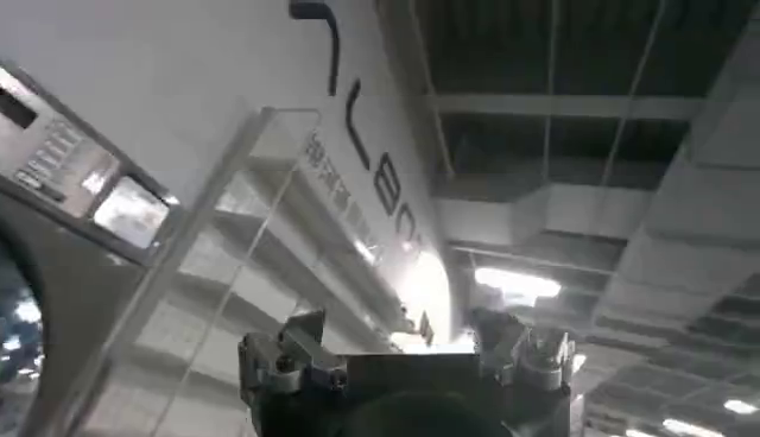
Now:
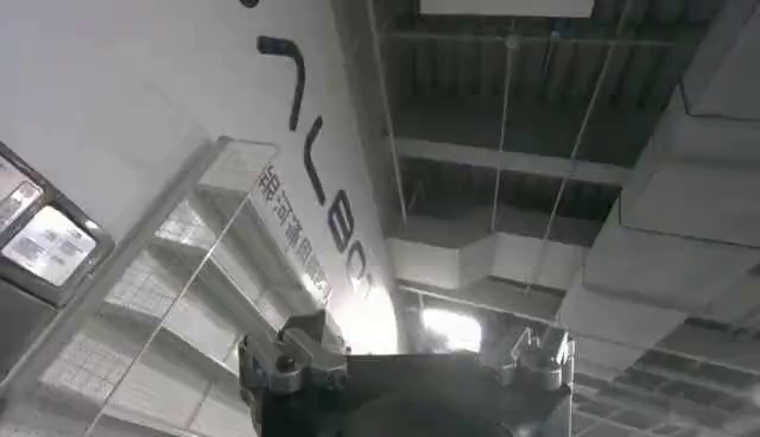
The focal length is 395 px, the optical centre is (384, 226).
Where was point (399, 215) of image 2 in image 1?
[445, 174]
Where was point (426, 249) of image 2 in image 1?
[476, 207]
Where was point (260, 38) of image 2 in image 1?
[292, 4]
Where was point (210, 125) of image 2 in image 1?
[253, 96]
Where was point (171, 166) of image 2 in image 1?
[222, 142]
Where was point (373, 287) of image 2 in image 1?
[423, 249]
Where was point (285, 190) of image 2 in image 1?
[330, 157]
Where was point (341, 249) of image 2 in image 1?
[389, 213]
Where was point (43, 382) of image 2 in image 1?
[138, 345]
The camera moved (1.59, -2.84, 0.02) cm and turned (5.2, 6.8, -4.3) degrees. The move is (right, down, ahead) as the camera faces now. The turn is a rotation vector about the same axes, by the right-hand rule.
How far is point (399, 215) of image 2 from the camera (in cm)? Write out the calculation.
Same point in image 1: (445, 174)
Lens distortion: small
Without the rotation = (445, 174) rotated by (-5.2, -6.8, 4.3) degrees = (400, 213)
Shift in y = 213 - 215 = -2 px, too small to triangulate
Depth ≈ 621.6 cm
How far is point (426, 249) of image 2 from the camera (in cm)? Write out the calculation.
Same point in image 1: (476, 207)
Lens distortion: small
Without the rotation = (476, 207) rotated by (-5.2, -6.8, 4.3) degrees = (428, 248)
Shift in x = 428 - 426 = 2 px, too small to triangulate
Depth ≈ 600.0 cm
